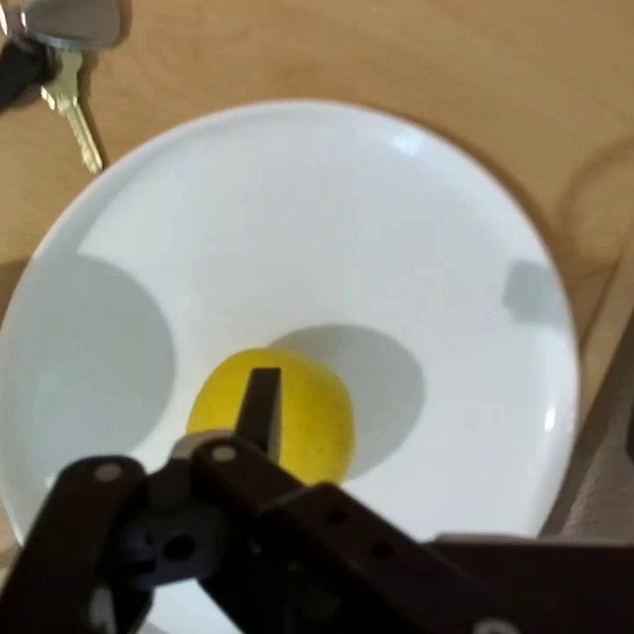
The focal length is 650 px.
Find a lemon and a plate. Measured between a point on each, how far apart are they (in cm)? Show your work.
Lemon: at (317, 423), depth: about 24.3 cm
Plate: at (309, 212), depth: about 28.9 cm
Offset in the image plane: about 8.7 cm
Depth offset = 28.9 - 24.3 = 4.6 cm
Total distance = sqrt(offset in the image plane^2 + depth offset^2) = sqrt(8.7^2 + 4.6^2) = 9.8 cm
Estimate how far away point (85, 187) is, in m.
0.27
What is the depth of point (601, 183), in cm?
32.2
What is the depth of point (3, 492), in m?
0.27
